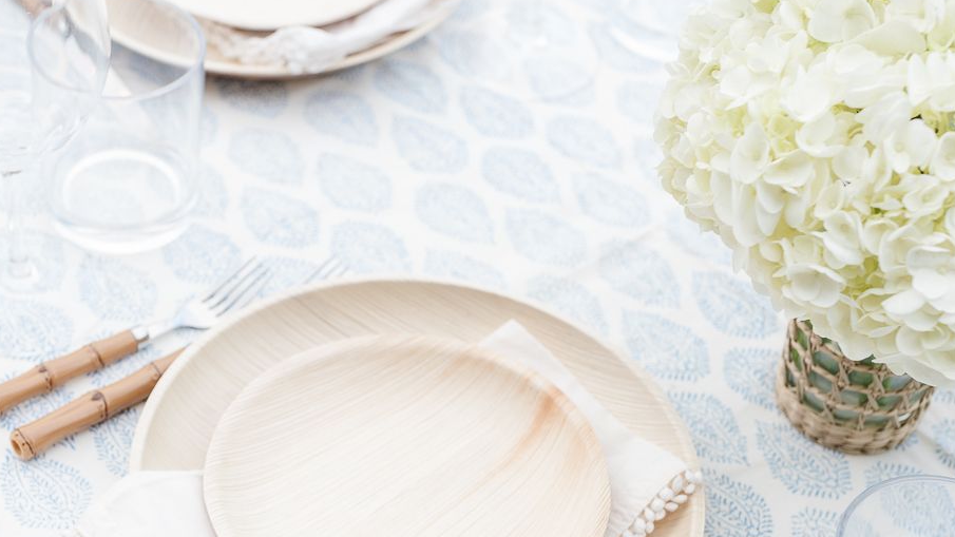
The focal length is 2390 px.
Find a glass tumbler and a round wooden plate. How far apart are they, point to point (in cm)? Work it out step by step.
Glass tumbler: at (137, 133), depth ≈ 116.3 cm
Round wooden plate: at (459, 319), depth ≈ 109.1 cm
Offset in the image plane ≈ 18.0 cm
Depth offset = 116.3 - 109.1 = 7.2 cm
Total distance = √(offset in the image plane² + depth offset²) = √(18.0² + 7.2²) = 19.4 cm
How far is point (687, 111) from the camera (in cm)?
96.5
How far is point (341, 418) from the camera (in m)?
1.038
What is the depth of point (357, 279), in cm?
109.2
